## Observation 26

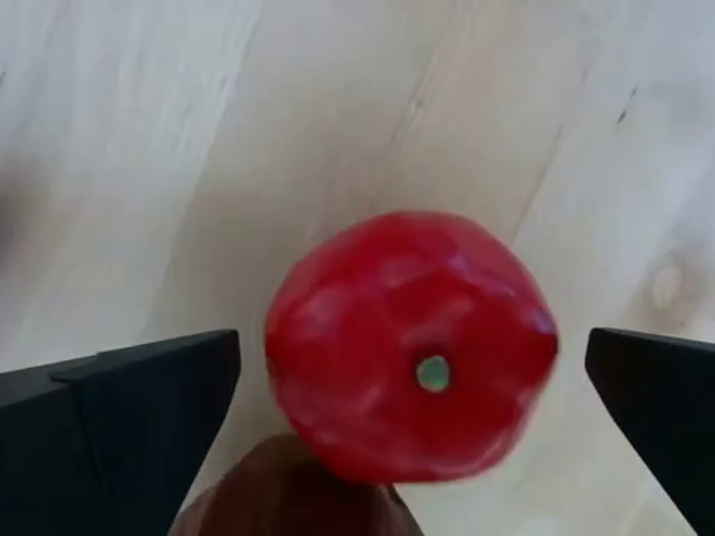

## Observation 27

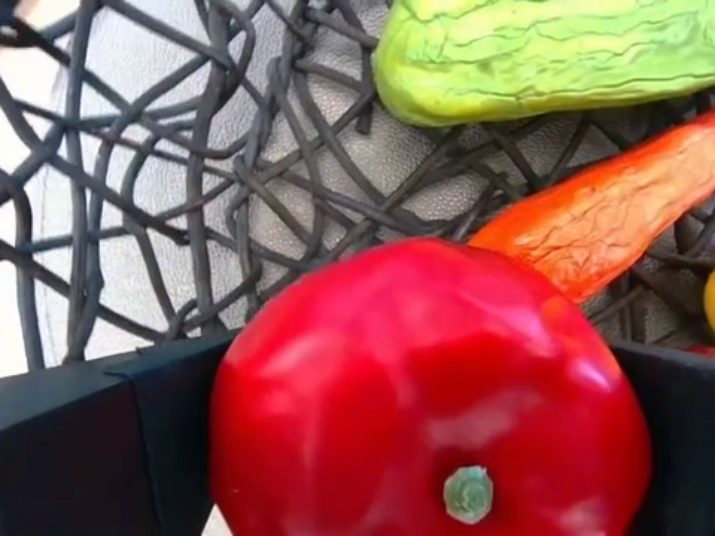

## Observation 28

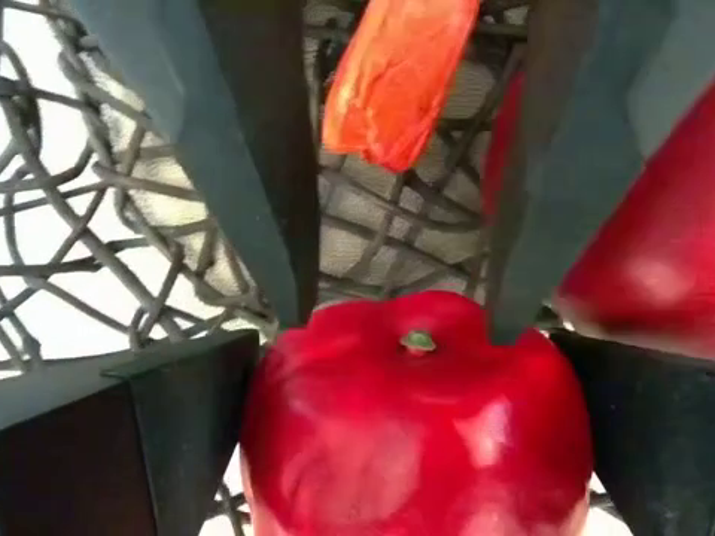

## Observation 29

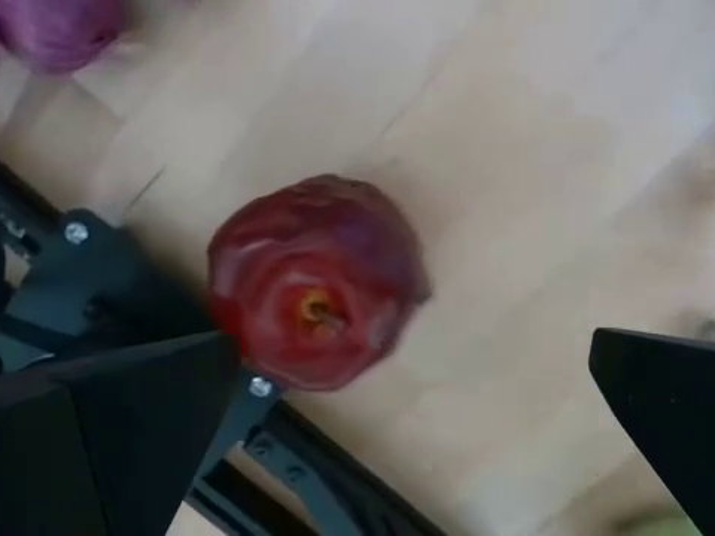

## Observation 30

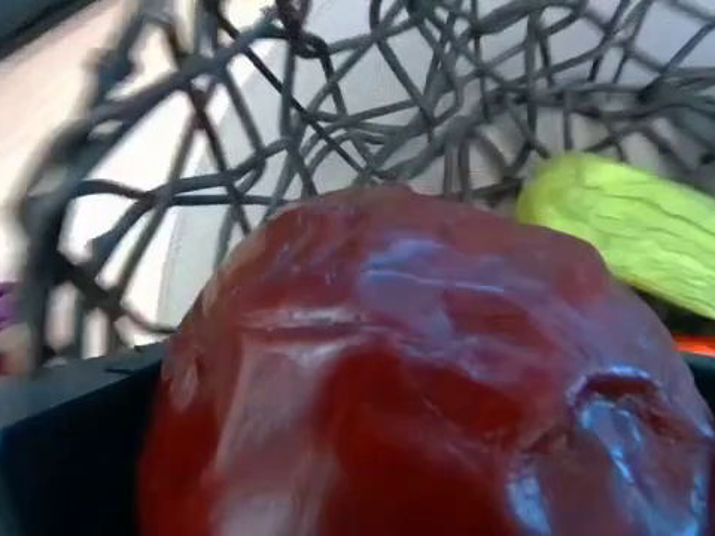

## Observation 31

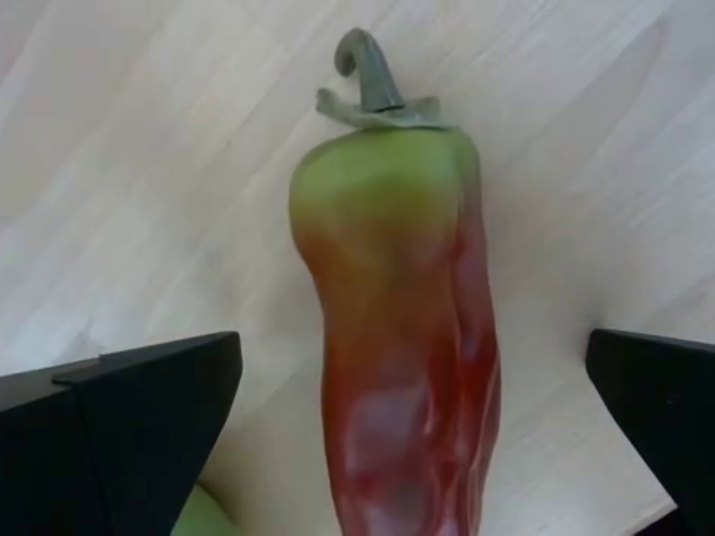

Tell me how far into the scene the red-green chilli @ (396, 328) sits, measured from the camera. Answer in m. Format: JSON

{"result_m": 0.084}

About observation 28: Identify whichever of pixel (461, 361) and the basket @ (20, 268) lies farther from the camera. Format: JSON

{"result": "basket @ (20, 268)"}

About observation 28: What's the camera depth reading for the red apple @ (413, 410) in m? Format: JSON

{"result_m": 0.083}

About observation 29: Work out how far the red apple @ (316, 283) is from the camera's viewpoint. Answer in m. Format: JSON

{"result_m": 0.148}

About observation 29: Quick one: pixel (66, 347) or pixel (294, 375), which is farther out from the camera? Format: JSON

{"result": "pixel (66, 347)"}

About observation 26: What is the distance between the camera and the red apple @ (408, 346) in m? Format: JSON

{"result_m": 0.096}

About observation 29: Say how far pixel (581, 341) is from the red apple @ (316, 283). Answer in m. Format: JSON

{"result_m": 0.139}

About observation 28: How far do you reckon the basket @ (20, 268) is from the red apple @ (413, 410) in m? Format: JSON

{"result_m": 0.163}

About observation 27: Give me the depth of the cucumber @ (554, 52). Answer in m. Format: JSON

{"result_m": 0.121}

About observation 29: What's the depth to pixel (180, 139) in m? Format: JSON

{"result_m": 0.222}

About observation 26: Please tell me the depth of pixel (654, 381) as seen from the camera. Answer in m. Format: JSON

{"result_m": 0.086}

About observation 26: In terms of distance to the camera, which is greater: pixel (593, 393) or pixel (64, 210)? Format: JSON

{"result": "pixel (593, 393)"}

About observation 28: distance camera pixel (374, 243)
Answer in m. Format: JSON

{"result_m": 0.161}

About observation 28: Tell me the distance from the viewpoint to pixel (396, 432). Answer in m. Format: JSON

{"result_m": 0.081}

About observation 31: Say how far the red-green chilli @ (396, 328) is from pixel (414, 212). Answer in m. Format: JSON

{"result_m": 0.020}

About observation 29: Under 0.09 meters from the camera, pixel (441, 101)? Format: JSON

{"result": false}

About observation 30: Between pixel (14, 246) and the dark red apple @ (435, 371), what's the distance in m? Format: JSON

{"result_m": 0.216}

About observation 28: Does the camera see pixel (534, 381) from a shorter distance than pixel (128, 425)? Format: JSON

{"result": false}

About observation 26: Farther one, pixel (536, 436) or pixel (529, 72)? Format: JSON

{"result": "pixel (536, 436)"}

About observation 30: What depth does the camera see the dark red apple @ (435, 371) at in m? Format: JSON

{"result_m": 0.055}

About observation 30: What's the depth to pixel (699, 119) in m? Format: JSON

{"result_m": 0.191}

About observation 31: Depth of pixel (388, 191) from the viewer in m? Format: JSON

{"result_m": 0.080}

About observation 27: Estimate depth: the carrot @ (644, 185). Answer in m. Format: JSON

{"result_m": 0.123}

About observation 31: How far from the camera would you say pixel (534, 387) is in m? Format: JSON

{"result_m": 0.108}

